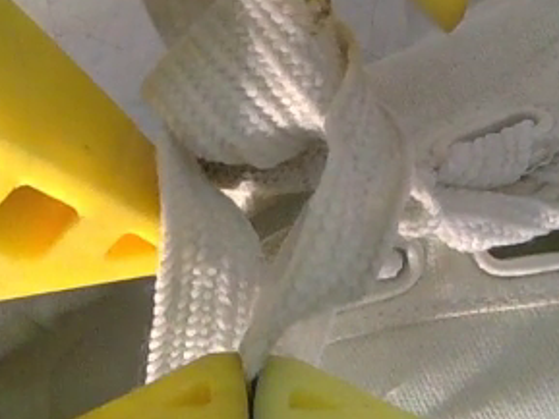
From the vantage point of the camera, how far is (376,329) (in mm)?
146

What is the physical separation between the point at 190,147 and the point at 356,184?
0.082ft

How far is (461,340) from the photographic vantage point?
0.142 m

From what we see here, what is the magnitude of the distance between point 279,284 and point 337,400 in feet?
0.061

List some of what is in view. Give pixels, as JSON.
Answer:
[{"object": "flat white lace", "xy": [209, 269]}]

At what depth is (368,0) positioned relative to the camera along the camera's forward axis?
0.720 ft

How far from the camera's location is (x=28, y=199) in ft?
0.339

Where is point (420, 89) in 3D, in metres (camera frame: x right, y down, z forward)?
(0.029, -0.025, 0.157)

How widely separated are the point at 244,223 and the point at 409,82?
0.210 ft

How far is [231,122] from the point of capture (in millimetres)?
104

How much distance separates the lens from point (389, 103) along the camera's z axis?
15.7 cm

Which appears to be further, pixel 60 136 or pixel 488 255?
pixel 488 255

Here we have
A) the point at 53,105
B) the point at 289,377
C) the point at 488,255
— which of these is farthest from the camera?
the point at 488,255

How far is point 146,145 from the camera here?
0.123 metres

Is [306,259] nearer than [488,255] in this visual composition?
Yes

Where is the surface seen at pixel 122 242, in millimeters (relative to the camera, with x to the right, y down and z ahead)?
(-22, 5, 108)

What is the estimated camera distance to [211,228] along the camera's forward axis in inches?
4.19
